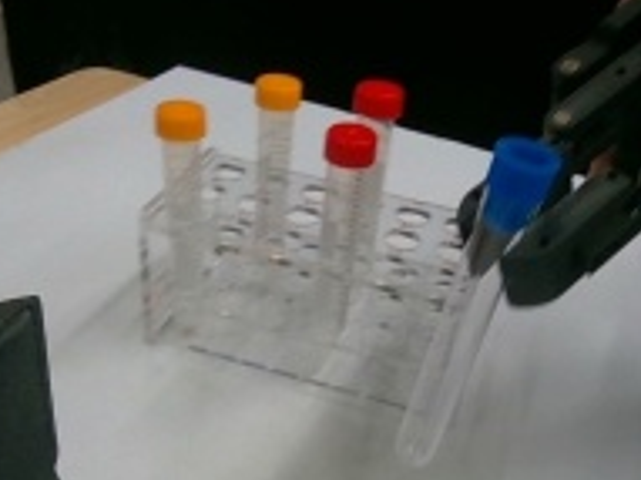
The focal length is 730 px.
how far between the surface at [270, 213] and the surface at [434, 391]
Give it in inches.
around 6.2 in

Work out how far the surface at [380, 407] is from the camera's viewpoint. Give it in inches.
around 13.3 in

Please report the distance between the lens and the surface at [434, 391]. Give it in inches.
around 8.5 in

At what distance from the camera does the surface at [323, 125] appear, in inches?
around 23.7 in

Could you check which is nearer to the camera, the surface at [162, 25] or the surface at [253, 337]?
the surface at [253, 337]

Which is closer: the surface at [364, 186], the surface at [270, 213]?
the surface at [364, 186]

